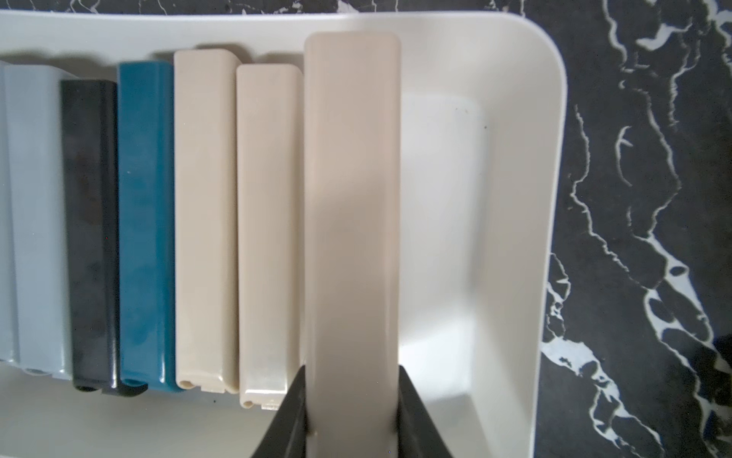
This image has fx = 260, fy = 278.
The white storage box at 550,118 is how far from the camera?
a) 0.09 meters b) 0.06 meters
a)
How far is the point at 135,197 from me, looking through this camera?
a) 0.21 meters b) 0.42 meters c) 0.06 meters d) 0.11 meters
d)
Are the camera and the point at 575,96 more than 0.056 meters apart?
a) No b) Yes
b)
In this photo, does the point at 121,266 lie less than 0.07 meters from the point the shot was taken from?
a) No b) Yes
a)
